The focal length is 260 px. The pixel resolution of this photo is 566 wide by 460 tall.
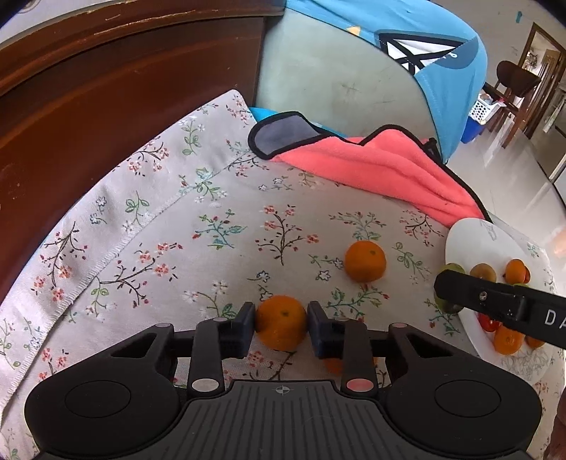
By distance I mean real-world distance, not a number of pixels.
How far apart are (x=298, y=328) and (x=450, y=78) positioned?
340mm

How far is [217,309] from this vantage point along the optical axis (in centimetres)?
16.9

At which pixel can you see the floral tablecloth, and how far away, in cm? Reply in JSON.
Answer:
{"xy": [170, 226], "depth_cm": 20.5}

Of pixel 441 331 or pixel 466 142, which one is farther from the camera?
pixel 466 142

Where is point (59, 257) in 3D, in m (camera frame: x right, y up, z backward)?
(-0.165, -0.009, -0.143)

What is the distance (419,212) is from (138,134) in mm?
306

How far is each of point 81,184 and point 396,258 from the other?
28.2cm

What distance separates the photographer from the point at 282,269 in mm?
195

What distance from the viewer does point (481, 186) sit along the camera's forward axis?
3.343ft

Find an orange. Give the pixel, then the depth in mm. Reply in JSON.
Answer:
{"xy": [281, 323], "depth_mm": 142}

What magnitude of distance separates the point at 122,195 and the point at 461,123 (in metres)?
0.407

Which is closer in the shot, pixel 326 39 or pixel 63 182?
pixel 63 182

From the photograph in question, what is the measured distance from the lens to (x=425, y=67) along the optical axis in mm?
241

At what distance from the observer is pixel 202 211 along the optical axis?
220 mm

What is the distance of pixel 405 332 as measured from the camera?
88 millimetres

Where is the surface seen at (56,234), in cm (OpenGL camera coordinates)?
(-17.1, 0.8, -14.4)

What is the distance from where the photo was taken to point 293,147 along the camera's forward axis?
25.4cm

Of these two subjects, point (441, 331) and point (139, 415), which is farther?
point (441, 331)

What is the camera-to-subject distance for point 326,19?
0.253 meters
